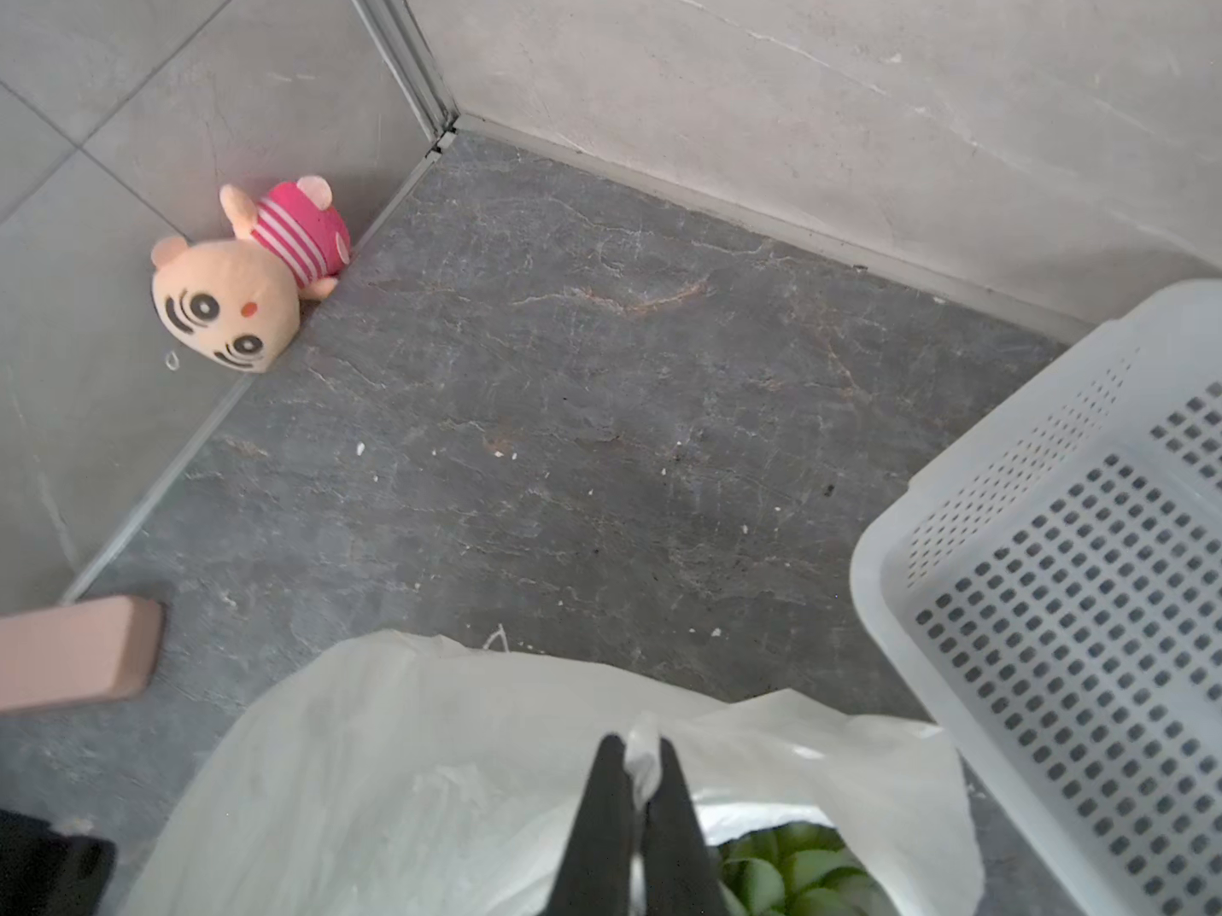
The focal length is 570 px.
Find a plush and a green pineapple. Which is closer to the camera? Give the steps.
Plush: pixel (228, 290), depth ≈ 49.8 cm
Green pineapple: pixel (792, 901), depth ≈ 25.0 cm
Comparison: 25.0 < 49.8
Closer: green pineapple
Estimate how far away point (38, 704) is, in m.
0.437
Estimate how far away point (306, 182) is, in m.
0.542
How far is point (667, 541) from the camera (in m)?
0.409
